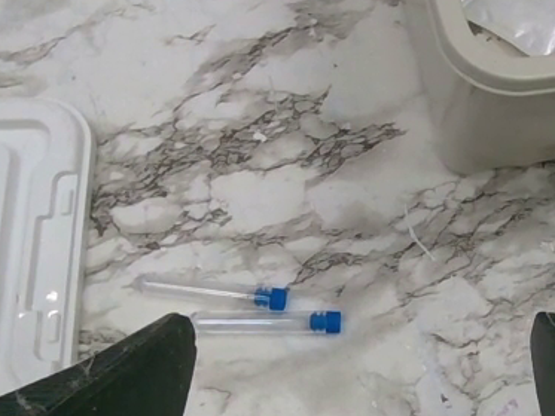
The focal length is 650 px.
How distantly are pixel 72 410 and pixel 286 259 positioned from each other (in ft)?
0.95

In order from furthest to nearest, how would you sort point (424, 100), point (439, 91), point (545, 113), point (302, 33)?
point (302, 33) → point (424, 100) → point (439, 91) → point (545, 113)

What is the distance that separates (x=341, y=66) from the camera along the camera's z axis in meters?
0.43

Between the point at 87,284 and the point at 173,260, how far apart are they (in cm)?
4.9

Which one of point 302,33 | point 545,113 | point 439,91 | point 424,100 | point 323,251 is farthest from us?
point 302,33

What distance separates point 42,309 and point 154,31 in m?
0.20

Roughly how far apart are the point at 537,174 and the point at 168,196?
9.03 inches

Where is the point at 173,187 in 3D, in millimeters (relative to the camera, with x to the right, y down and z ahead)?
(-60, -11, 408)

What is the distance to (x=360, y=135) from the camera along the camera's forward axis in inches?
16.23

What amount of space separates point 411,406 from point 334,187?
139 mm

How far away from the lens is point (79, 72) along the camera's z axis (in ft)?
1.46

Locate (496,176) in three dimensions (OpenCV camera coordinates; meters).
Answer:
(0.138, -0.021, 0.393)

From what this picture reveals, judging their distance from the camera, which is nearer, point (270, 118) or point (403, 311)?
point (403, 311)

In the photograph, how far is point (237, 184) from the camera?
0.41m

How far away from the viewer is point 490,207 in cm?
38.6

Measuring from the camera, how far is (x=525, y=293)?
0.36 m

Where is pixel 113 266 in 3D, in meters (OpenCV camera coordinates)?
(-0.091, 0.034, 0.391)

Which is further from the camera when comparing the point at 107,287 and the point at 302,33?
the point at 302,33

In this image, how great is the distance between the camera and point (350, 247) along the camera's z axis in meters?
0.38

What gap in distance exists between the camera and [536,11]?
1.305 ft

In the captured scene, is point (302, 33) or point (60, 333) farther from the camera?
point (302, 33)

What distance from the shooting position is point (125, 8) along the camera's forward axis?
46.3 cm

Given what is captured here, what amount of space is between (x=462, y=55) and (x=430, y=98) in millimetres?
141
